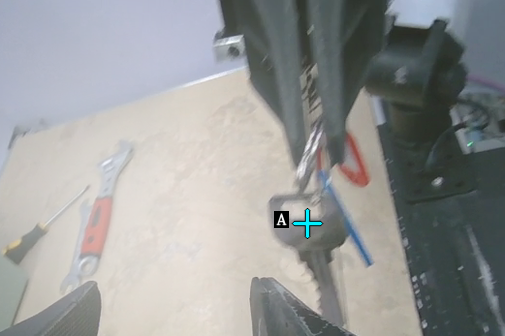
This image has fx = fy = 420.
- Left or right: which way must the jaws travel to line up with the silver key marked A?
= right
